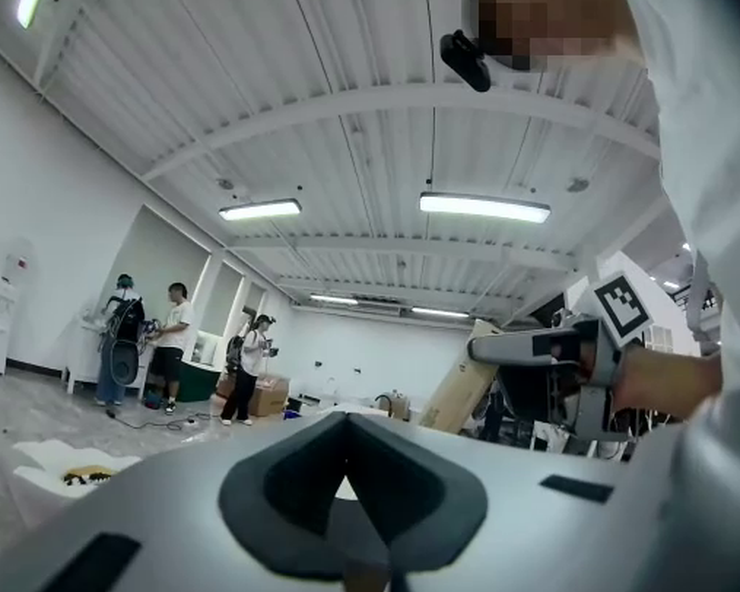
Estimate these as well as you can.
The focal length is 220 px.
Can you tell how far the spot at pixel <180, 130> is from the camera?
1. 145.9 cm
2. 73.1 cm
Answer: 1
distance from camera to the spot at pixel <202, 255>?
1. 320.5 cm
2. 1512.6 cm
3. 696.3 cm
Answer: 1
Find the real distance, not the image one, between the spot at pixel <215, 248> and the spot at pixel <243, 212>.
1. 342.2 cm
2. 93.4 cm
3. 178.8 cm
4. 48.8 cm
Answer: 3
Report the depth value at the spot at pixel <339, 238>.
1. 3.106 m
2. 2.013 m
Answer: 1
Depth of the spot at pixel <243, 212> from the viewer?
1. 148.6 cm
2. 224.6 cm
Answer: 2
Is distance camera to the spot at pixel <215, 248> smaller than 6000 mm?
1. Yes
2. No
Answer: 1
